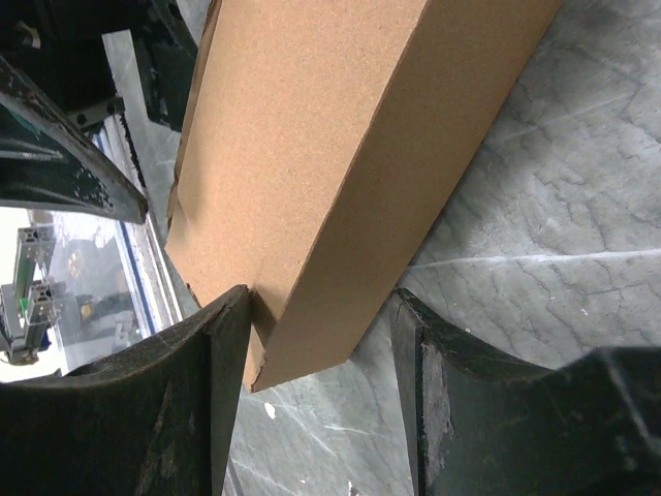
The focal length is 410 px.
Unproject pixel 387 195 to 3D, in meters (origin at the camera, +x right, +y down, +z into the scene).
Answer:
(0.015, -0.015, 0.122)

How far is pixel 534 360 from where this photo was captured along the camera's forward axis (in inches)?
5.17

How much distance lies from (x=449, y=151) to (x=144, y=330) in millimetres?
351

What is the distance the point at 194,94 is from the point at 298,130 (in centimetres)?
6.7

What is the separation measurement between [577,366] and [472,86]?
0.309ft

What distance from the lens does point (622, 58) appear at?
0.350 ft

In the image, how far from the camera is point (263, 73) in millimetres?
129

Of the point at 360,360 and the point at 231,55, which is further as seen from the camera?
the point at 360,360

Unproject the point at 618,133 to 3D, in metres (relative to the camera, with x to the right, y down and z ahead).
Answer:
(0.076, -0.030, 0.109)

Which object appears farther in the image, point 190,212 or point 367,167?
point 190,212

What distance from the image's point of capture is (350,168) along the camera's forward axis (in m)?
0.107

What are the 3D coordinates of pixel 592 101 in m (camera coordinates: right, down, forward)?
(0.071, -0.040, 0.113)

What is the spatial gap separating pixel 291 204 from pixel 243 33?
6.2 centimetres

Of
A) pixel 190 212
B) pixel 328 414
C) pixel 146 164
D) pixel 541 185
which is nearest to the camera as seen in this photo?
pixel 541 185

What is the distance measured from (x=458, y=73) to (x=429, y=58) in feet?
0.043

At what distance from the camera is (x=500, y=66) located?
114mm

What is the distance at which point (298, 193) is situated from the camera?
0.122 metres

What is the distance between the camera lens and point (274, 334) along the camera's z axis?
0.455ft

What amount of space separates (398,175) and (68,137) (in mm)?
152

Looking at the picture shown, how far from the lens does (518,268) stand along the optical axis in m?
0.132

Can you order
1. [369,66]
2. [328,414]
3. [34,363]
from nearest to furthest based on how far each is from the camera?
[369,66], [328,414], [34,363]

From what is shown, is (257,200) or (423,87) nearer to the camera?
(423,87)

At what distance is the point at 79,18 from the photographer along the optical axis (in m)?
0.188
